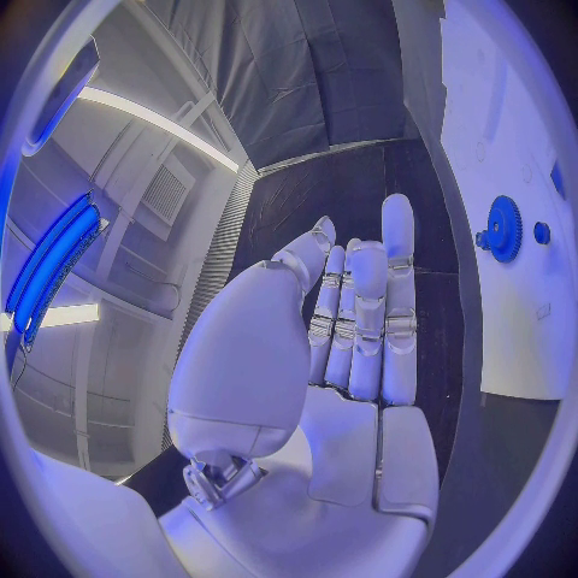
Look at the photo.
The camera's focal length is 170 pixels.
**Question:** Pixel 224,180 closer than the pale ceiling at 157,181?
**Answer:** No

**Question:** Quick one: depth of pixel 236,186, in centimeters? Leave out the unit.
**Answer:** 146.0

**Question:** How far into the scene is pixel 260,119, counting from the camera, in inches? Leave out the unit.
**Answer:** 38.2

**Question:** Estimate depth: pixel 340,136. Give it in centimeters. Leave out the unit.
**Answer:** 104.6

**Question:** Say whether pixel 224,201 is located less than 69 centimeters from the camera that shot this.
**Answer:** No

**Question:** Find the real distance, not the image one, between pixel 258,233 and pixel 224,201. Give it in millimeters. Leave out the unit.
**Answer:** 701

